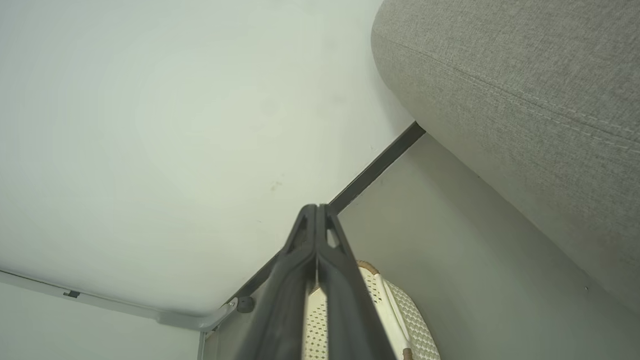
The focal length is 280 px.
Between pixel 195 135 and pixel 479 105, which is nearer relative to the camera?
pixel 479 105

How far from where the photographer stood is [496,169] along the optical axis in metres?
0.28

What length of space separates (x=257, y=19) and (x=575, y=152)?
1.664 feet

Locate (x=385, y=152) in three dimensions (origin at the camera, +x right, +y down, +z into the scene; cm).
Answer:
(16.8, -7.0, 71.2)

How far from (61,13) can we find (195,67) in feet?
0.68

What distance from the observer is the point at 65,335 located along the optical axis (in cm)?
70.9

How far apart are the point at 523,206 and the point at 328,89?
429 millimetres

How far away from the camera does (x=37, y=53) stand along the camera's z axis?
0.48 metres

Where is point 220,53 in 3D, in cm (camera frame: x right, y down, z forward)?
(-18.0, -23.0, 53.1)

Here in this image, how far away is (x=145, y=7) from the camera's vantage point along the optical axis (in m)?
0.47

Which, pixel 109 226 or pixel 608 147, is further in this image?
pixel 109 226

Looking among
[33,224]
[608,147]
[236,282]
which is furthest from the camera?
[236,282]

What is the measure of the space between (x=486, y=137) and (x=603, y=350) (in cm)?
32.2

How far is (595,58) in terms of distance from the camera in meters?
0.16

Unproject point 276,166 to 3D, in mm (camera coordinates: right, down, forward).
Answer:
(-102, -34, 686)

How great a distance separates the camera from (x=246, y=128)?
62.0 centimetres

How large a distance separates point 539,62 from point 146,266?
964 millimetres

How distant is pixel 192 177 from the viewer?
668 mm

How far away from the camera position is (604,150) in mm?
151

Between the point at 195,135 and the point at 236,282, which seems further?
the point at 236,282

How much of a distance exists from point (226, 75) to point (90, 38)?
0.22m

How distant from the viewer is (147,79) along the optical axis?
1.762ft

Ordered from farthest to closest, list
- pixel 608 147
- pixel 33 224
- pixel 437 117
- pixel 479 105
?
1. pixel 33 224
2. pixel 437 117
3. pixel 479 105
4. pixel 608 147
